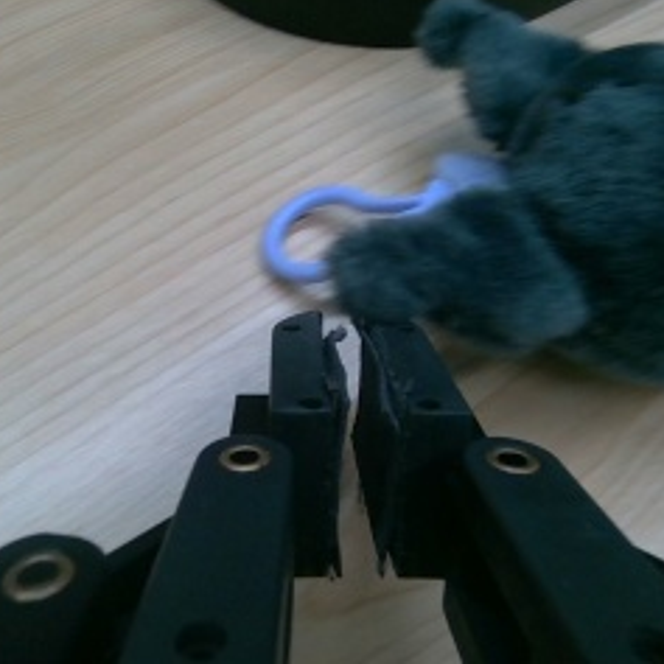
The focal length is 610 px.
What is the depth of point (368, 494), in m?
0.084
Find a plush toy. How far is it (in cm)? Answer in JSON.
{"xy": [628, 231], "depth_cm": 9.4}
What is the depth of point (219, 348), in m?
0.131
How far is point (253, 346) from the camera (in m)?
0.131
